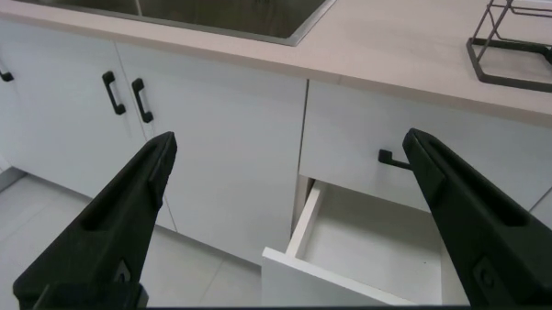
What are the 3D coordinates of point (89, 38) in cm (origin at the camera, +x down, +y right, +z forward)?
(-22.4, -36.1, 57.6)

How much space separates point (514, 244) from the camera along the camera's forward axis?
0.247ft

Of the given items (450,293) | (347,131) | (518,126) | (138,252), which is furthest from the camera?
(450,293)

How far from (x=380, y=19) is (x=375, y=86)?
29.9 cm

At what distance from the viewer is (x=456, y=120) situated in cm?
43.1

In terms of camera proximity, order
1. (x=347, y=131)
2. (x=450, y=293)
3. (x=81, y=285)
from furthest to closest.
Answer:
1. (x=450, y=293)
2. (x=347, y=131)
3. (x=81, y=285)

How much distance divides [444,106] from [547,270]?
407 millimetres

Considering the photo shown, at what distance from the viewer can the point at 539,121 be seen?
38.3cm

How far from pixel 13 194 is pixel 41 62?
0.742 metres

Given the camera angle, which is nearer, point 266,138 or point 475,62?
point 475,62

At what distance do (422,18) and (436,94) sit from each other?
33.4cm

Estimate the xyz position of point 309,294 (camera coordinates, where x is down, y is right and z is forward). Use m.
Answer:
(0.232, 0.054, 0.496)

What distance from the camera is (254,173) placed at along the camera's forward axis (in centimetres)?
64.8

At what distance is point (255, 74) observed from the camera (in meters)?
0.497

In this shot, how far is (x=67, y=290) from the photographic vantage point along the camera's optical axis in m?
0.063

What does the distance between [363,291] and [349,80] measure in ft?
1.022

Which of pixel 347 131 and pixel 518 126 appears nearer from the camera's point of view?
pixel 518 126

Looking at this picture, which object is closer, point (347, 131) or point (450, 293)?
point (347, 131)

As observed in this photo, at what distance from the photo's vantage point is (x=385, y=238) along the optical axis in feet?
2.285

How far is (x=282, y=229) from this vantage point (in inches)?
29.02

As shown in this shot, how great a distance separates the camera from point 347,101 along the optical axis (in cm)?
47.2

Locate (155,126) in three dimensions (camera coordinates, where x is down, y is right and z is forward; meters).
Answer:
(-0.064, -0.269, 0.667)

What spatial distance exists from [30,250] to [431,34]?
1312 mm
